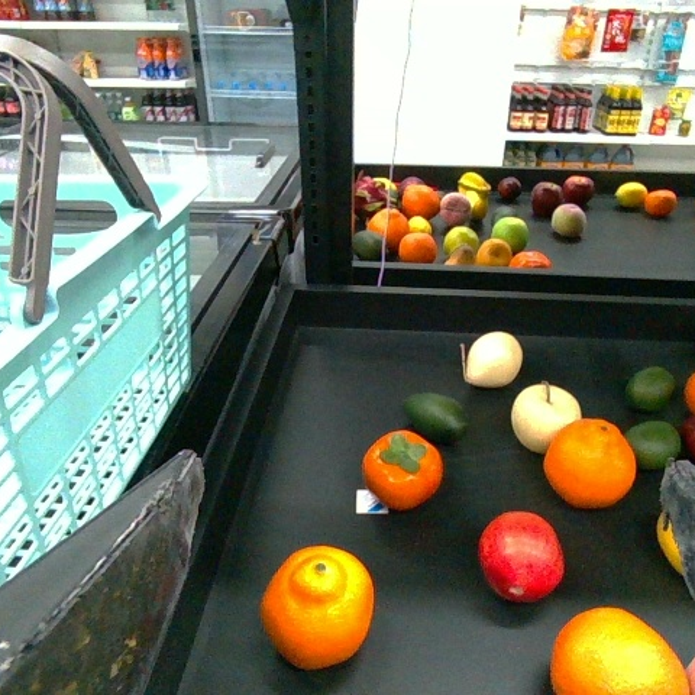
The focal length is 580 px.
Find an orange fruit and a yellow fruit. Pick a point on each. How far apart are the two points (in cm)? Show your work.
Orange fruit: at (317, 601), depth ~ 45.2 cm
Yellow fruit: at (607, 652), depth ~ 43.3 cm
Gap across the image ~ 22.3 cm
Depth gap = 45.2 - 43.3 = 1.9 cm
Total distance = sqrt(gap across the image**2 + depth gap**2) = sqrt(22.3**2 + 1.9**2) = 22.4 cm
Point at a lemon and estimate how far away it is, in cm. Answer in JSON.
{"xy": [630, 194], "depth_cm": 157.5}
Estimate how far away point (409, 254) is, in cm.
116.8
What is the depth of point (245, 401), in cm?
68.6
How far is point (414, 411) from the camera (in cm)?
73.2
